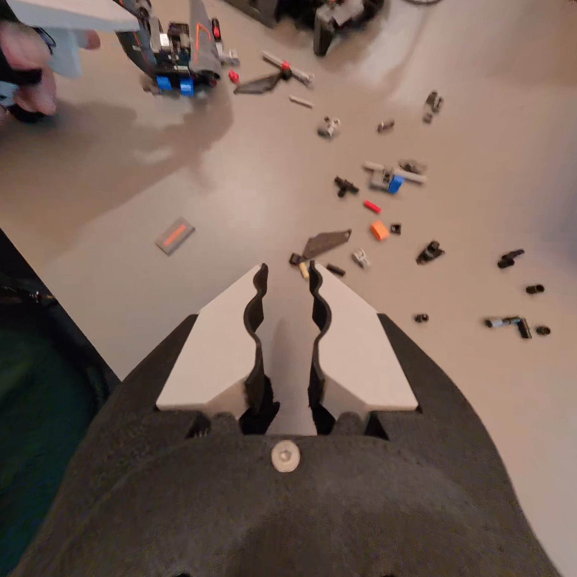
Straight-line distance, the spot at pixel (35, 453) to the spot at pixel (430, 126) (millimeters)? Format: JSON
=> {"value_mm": 422}
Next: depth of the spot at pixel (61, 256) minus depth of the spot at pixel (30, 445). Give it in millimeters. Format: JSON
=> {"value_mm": 31}
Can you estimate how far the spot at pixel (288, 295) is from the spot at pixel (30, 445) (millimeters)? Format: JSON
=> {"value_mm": 216}
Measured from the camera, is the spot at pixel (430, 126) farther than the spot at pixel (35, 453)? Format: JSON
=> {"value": true}
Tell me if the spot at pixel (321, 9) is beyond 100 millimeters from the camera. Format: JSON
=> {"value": true}
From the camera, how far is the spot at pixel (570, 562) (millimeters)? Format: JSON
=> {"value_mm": 157}
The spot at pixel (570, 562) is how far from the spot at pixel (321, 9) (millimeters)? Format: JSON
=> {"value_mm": 461}
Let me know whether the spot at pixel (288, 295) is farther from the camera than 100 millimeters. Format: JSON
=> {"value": true}
